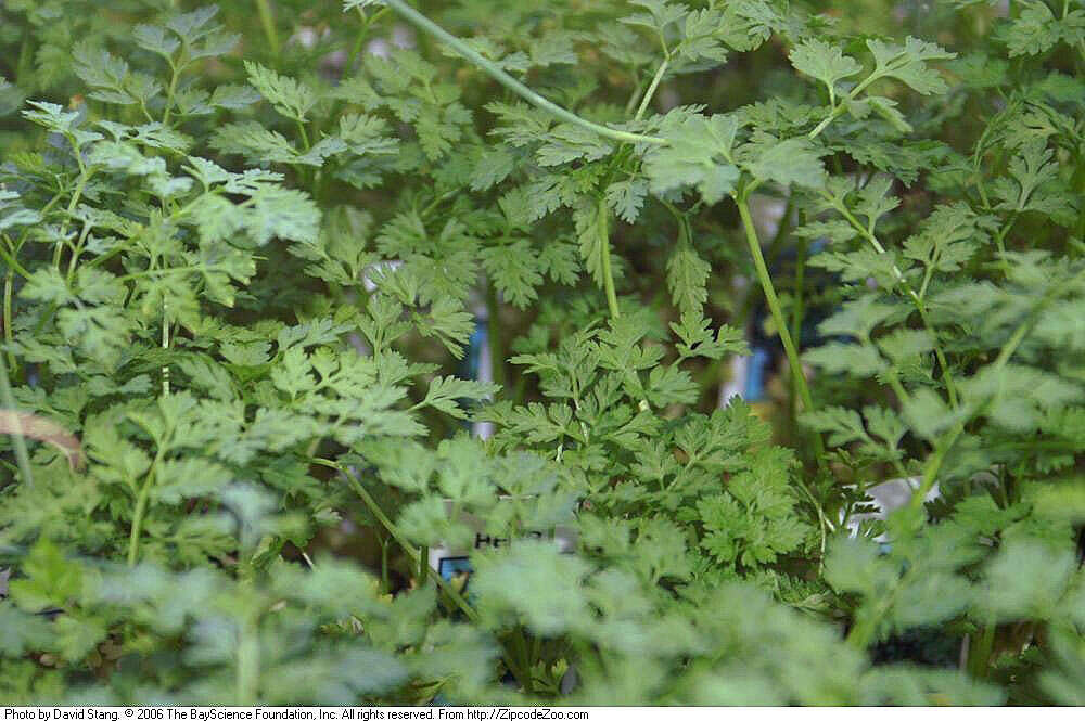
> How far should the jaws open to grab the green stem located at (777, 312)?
3 mm
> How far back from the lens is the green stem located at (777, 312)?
481 mm
